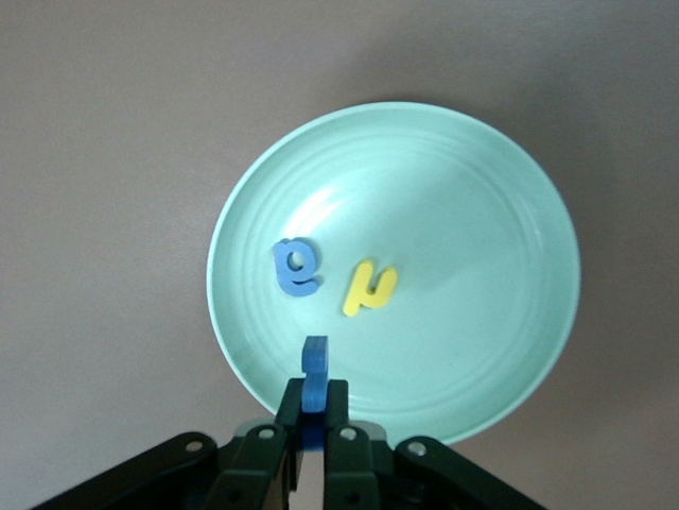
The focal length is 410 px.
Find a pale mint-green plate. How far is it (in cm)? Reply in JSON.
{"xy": [416, 188], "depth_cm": 22.7}
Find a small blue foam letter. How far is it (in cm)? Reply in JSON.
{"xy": [293, 255], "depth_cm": 24.0}
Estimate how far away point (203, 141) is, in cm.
23.0
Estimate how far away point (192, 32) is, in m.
0.215
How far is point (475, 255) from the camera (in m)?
0.234
